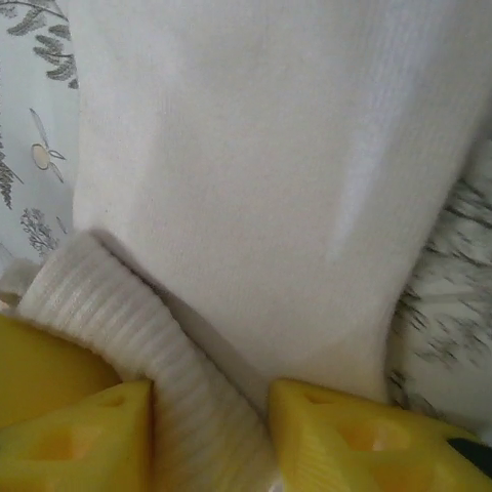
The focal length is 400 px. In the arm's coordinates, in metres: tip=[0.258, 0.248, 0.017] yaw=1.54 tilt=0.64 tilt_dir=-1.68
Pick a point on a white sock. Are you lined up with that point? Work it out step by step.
White sock: pixel (273, 154)
Spot straight below the gripper: (219, 398)
Error right in the picture ≈ 0.007 m
Error up in the picture ≈ 0.056 m
Picture right, in the arm's axes = (cos(yaw), sin(yaw)) = (cos(1.54), sin(1.54)) = (0.031, 1.000)
Picture up, in the arm's axes = (-sin(yaw), cos(yaw)) = (-1.000, 0.031)
Move = error right · picture right + error up · picture up = 0.007 · (0.031, 1.000) + 0.056 · (-1.000, 0.031) = (-0.056, 0.009) m
Goal = tip + move = (0.258, 0.248) + (-0.056, 0.009) = (0.202, 0.257) m
Distance to move = √((-0.056)² + 0.009²) = 0.057 m
Lined up (within 0.02 m)? 0.057 ≥ 0.02, so no
